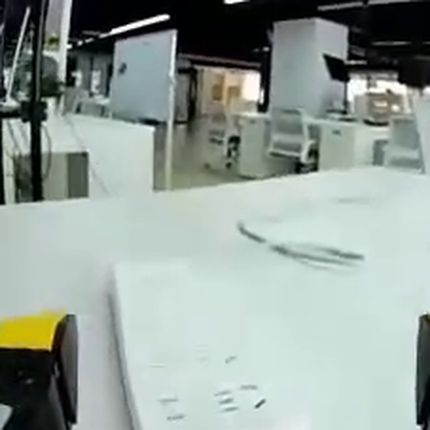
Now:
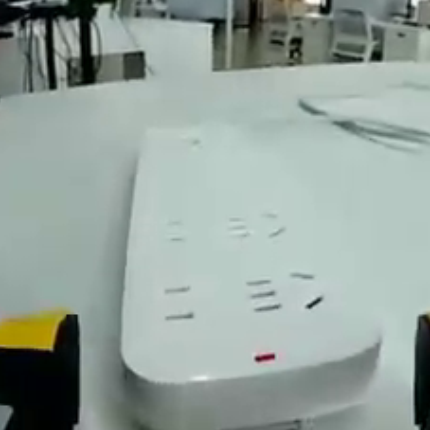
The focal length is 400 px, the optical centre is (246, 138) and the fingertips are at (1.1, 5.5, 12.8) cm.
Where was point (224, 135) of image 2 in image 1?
[178, 265]
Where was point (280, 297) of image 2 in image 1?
[236, 402]
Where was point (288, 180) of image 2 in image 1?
[235, 313]
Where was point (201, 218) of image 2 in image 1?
[172, 347]
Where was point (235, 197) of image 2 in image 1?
[197, 330]
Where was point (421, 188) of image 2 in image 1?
[346, 306]
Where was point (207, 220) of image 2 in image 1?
[177, 348]
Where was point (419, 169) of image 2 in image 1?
[347, 288]
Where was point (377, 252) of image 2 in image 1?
[310, 363]
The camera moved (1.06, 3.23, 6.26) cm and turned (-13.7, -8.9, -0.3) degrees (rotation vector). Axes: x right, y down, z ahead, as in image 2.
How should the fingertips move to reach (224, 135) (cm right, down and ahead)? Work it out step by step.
Same point in image 1: (178, 265)
Lens distortion: too large to triangulate
Depth ≈ 25.9 cm
Right of the camera = (x - centre x) · depth / focal length = (224 - 246) · 25.9 / 400 = -1.4 cm
Down from the camera = (y - centre y) · depth / focal length = (135 - 138) · 25.9 / 400 = -0.2 cm
Offset = (right, down, depth) - fingertips = (-1.4, -0.2, 25.9) - (1.1, 5.5, 12.8) = (-2.5, -5.7, 13.1) cm
If I closed now, would that point be between the fingertips? no
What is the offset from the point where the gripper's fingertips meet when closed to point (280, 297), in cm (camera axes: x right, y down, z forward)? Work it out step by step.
Same point in image 1: (236, 402)
Lens distortion: too large to triangulate
Depth ≈ 10.9 cm
Right of the camera ≈ 1.0 cm
Down from the camera ≈ 4.6 cm
Offset = (right, down, depth) - fingertips = (1.0, 4.6, 10.9) - (1.1, 5.5, 12.8) = (-0.1, -0.9, -1.9) cm
If I closed now, would that point be between the fingertips? yes
